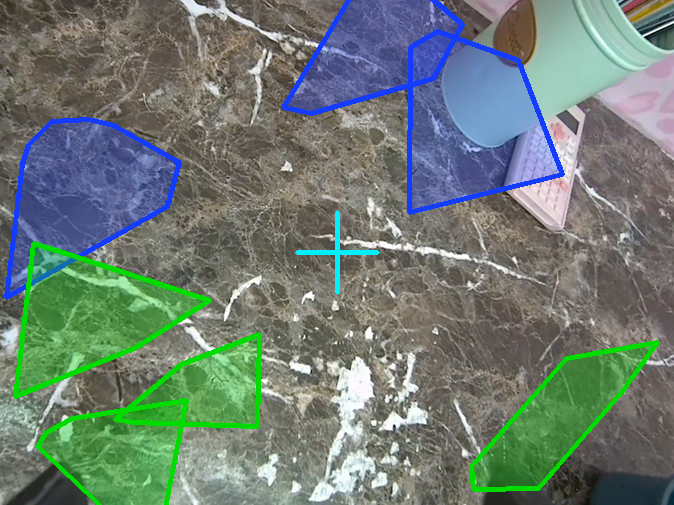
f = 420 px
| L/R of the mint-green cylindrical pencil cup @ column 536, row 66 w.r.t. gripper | right |
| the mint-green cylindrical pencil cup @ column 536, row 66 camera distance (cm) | 35.3 |
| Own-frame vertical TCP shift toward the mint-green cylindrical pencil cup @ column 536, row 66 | up |
